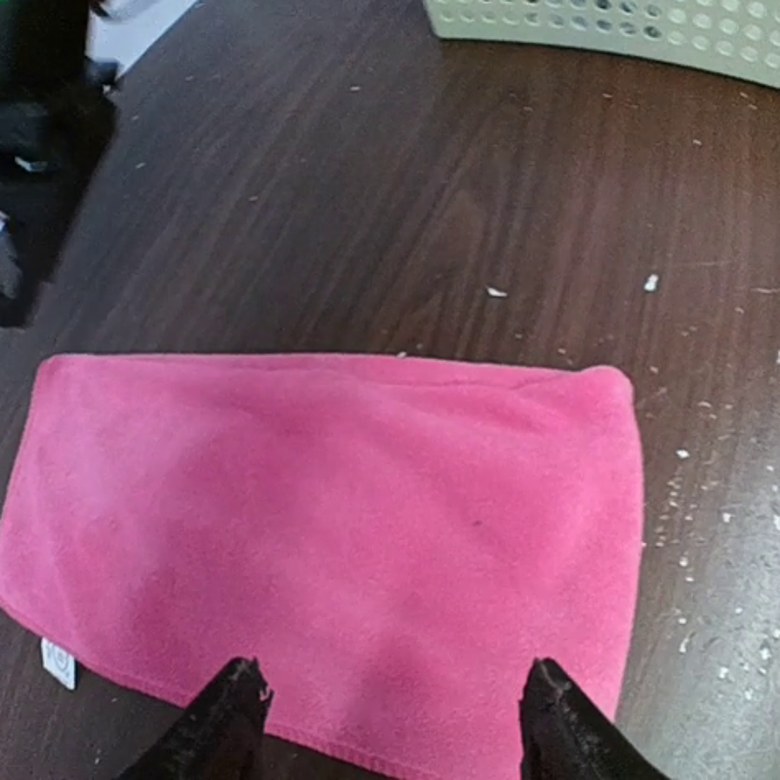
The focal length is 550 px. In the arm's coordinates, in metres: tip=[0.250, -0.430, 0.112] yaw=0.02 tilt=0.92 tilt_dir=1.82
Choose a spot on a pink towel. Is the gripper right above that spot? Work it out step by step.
Pink towel: pixel (390, 529)
Spot straight below the gripper: (467, 674)
Gap right in the picture ≈ -0.027 m
Gap up in the picture ≈ 0.054 m
Picture right, in the arm's axes = (cos(yaw), sin(yaw)) = (cos(0.02), sin(0.02)) = (1.000, 0.020)
Picture up, in the arm's axes = (-sin(yaw), cos(yaw)) = (-0.020, 1.000)
Move = gap right × picture right + gap up × picture up = -0.027 × (1.000, 0.020) + 0.054 × (-0.020, 1.000) = (-0.028, 0.053) m
Goal = tip + move = (0.250, -0.430) + (-0.028, 0.053) = (0.222, -0.377) m
Length of the move = √((-0.028)² + 0.053²) = 0.060 m
Lined up (within 0.02 m)? 0.060 ≥ 0.02, so no
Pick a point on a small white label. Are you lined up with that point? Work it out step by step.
Small white label: pixel (58, 660)
Spot straight below the gripper: (467, 674)
Gap right in the picture ≈ -0.197 m
Gap up in the picture ≈ -0.010 m (as if seen from straight overhead; perspective puts the point's pixel above the landing spot)
Picture right, in the arm's axes = (cos(yaw), sin(yaw)) = (cos(0.02), sin(0.02)) = (1.000, 0.020)
Picture up, in the arm's axes = (-sin(yaw), cos(yaw)) = (-0.020, 1.000)
Move = gap right × picture right + gap up × picture up = -0.197 × (1.000, 0.020) + (-0.010) × (-0.020, 1.000) = (-0.197, -0.014) m
Goal = tip + move = (0.250, -0.430) + (-0.197, -0.014) = (0.053, -0.444) m
Length of the move = √((-0.197)² + (-0.014)²) = 0.197 m
Lined up (within 0.02 m)? 0.197 ≥ 0.02, so no
